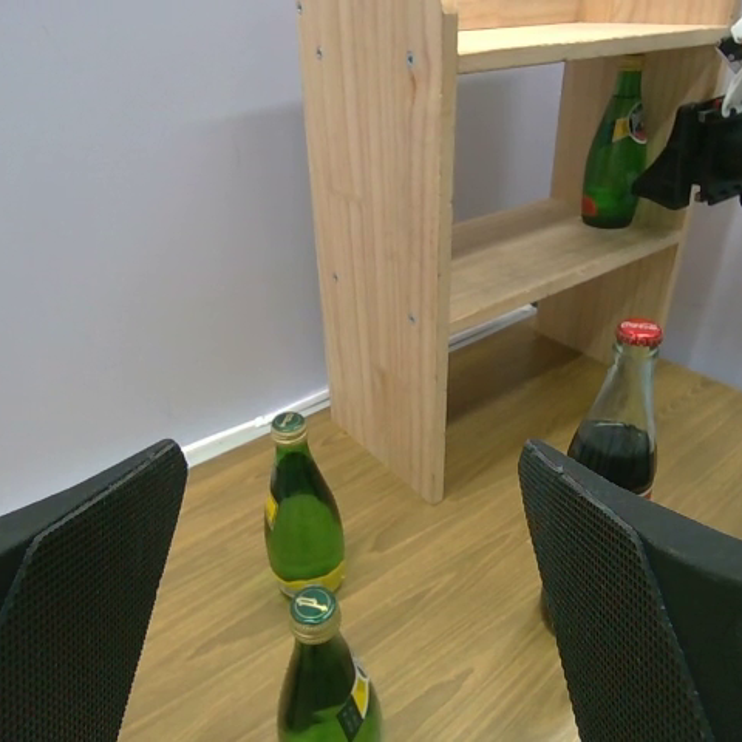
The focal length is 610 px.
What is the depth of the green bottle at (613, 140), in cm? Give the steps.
Physical size ≈ 5.7 cm
Opposite edges: (595, 136), (645, 147)
Size in the image = √((645 − 595)² + (147 − 136)²) = 51 px
Distance from the camera = focal length × physical size ÷ size in the image = 610 × 5.7 ÷ 51 = 68.2 cm
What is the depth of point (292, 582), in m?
0.521
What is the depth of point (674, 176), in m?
0.605
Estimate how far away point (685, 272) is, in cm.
86.5
